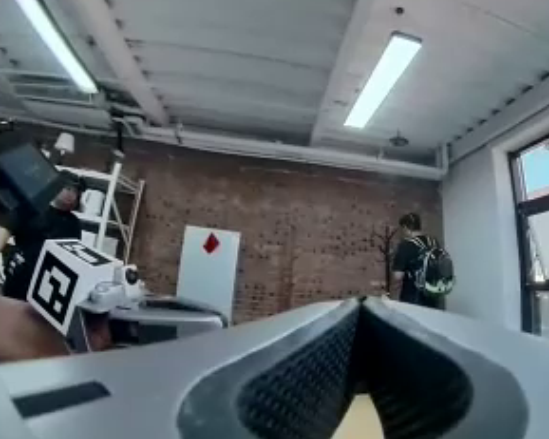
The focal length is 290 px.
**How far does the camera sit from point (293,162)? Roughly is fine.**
I'd estimate 138 inches.

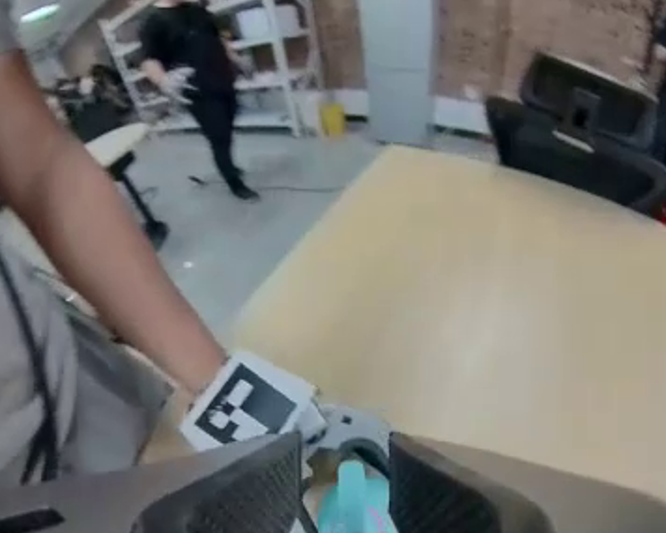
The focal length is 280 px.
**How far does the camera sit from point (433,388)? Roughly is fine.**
I'd estimate 13 inches.

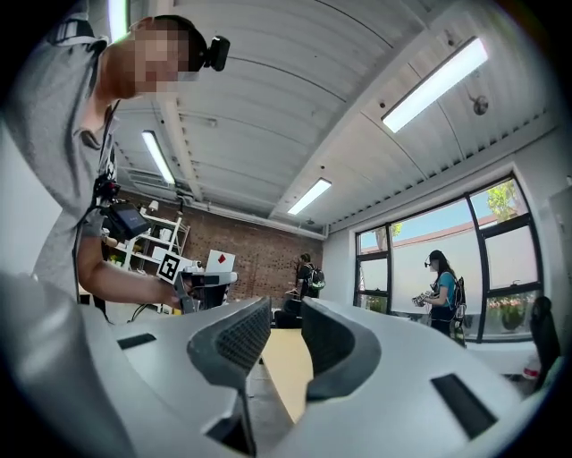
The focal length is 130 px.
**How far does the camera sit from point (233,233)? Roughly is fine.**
I'd estimate 130 inches.

